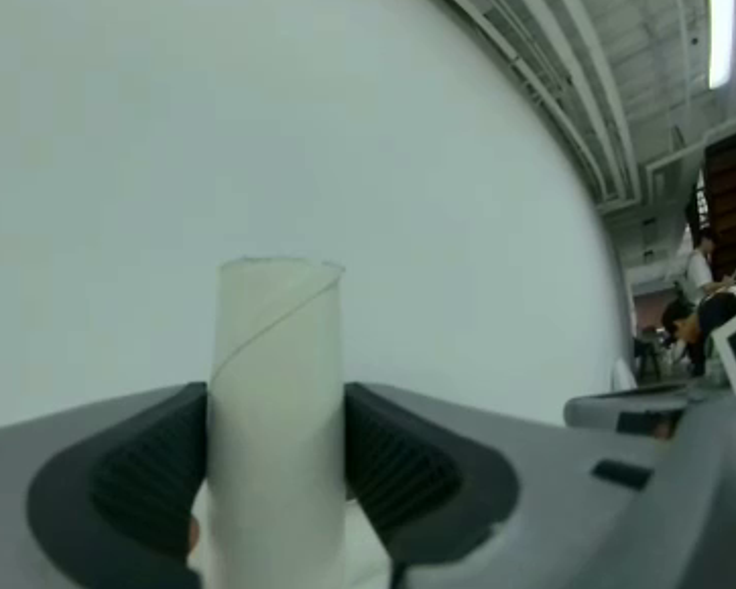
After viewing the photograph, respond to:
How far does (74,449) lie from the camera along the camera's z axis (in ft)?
0.157

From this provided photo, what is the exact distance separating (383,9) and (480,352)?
804mm

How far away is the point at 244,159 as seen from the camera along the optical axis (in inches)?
10.87

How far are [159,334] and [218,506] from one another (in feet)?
0.526

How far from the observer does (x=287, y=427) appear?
0.104 metres

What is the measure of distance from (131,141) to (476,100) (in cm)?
95.7

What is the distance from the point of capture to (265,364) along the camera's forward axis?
101 mm

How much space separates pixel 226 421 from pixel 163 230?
0.193 metres

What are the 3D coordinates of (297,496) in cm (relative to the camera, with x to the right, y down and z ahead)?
(-2.2, 7.5, 10.5)

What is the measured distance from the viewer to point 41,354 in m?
0.144

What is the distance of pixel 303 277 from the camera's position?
106 millimetres

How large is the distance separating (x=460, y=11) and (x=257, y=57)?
1435 mm

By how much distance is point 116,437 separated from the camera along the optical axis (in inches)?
2.31

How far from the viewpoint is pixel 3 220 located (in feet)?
0.398

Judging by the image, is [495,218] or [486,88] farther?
[486,88]

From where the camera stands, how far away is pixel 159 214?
21.3 cm

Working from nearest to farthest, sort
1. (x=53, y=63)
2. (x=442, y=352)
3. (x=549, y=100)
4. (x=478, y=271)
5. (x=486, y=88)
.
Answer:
(x=53, y=63) → (x=442, y=352) → (x=478, y=271) → (x=486, y=88) → (x=549, y=100)

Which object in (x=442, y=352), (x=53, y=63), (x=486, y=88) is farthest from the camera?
(x=486, y=88)

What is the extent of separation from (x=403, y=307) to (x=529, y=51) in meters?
1.732

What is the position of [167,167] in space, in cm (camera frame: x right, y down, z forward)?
(-17.7, -11.2, 21.9)

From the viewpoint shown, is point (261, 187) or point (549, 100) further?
point (549, 100)

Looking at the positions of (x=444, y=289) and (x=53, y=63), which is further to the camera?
(x=444, y=289)

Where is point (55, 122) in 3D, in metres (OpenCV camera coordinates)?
(-0.258, -0.138, 0.145)
